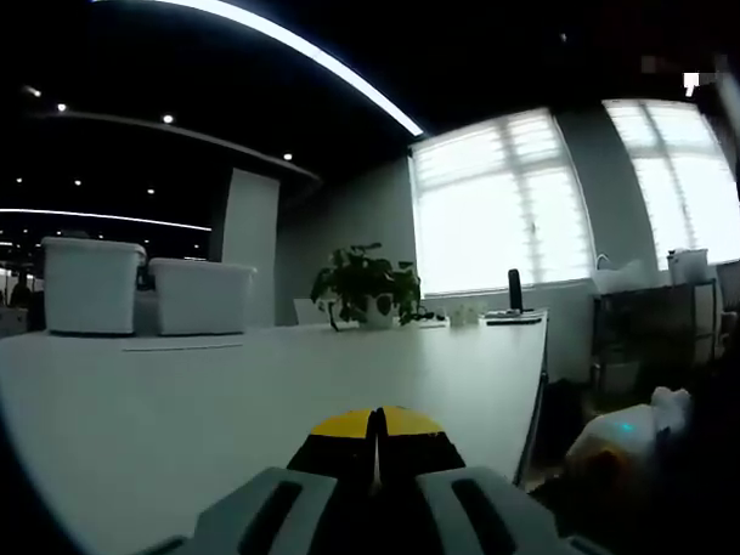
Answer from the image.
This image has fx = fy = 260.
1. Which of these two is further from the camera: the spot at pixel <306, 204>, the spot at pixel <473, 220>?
spot at pixel <306, 204>
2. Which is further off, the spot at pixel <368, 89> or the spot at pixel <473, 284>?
spot at pixel <473, 284>
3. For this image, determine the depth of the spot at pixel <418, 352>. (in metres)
0.40
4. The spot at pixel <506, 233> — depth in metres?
1.98
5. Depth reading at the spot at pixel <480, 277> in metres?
2.11
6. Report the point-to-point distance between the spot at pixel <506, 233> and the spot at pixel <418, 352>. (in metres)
1.99
